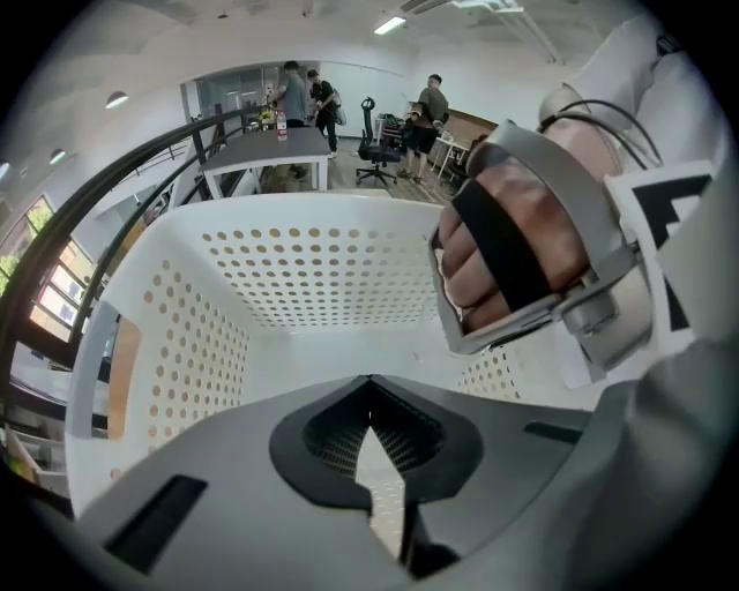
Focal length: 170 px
Prompt: What's the camera depth reading for the basket wall located at (322,270)?
Response: approx. 15.8 cm

Prompt: Which one is more in the foreground, the point at (373,171) or the point at (260,337)?
Response: the point at (260,337)

Prompt: Where along the depth axis is the point at (477,316), counting from the camera?
Response: approx. 8.2 cm

Prompt: What distance separates the point at (498,390) from the camera?
Response: approx. 16.5 cm

Prompt: What depth does the camera see the point at (473,191) at?
Response: approx. 8.3 cm

Prompt: The point at (276,374) and the point at (246,209): which of them is farther from the lens?
Response: the point at (276,374)

